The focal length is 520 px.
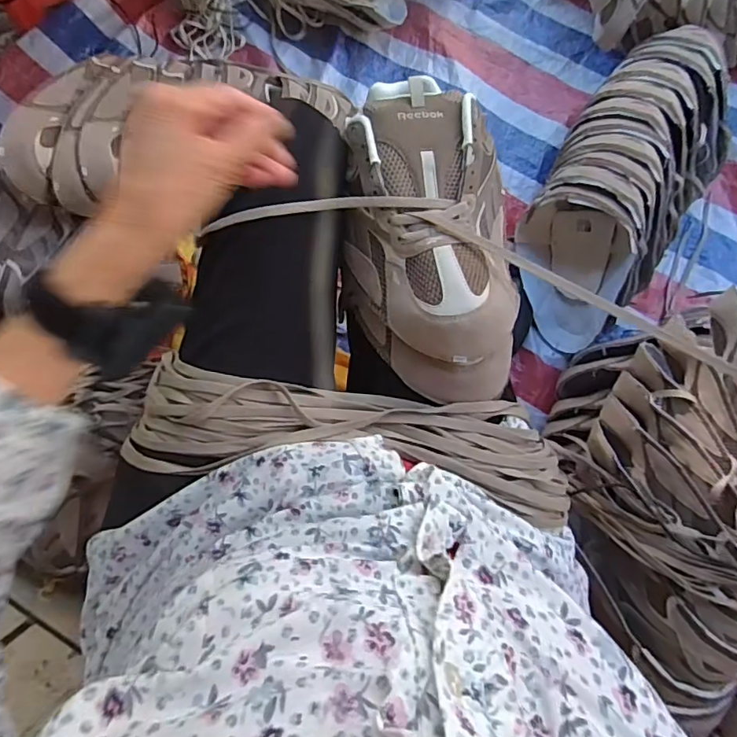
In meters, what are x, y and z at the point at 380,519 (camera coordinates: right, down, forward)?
(0.006, 0.083, 0.317)

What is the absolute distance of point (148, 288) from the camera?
1.086 feet

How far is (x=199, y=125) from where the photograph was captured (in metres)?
0.285

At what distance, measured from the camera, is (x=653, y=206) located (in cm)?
72.5

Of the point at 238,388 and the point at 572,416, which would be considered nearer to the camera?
the point at 238,388

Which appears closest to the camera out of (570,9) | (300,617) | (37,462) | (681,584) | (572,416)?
(300,617)

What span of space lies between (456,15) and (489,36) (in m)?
0.075

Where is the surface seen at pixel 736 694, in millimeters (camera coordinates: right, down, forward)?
(411, 353, 664)

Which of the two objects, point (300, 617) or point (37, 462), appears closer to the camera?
point (300, 617)

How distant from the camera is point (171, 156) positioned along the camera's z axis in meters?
0.271

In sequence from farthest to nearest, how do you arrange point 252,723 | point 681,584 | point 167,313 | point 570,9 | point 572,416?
point 570,9 → point 572,416 → point 681,584 → point 167,313 → point 252,723

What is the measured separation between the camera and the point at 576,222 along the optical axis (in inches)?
32.15

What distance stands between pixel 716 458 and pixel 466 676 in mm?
475

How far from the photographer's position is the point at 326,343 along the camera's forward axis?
48.5cm

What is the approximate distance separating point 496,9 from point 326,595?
105.4cm

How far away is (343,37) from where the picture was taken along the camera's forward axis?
0.874m

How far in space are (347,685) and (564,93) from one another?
3.310ft

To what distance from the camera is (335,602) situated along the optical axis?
257mm

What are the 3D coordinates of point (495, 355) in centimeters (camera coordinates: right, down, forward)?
(9.7, -1.4, 40.8)

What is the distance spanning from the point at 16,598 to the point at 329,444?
59.2 centimetres

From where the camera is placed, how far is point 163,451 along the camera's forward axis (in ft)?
1.307

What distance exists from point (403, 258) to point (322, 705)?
0.286 metres

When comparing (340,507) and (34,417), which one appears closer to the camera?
(34,417)
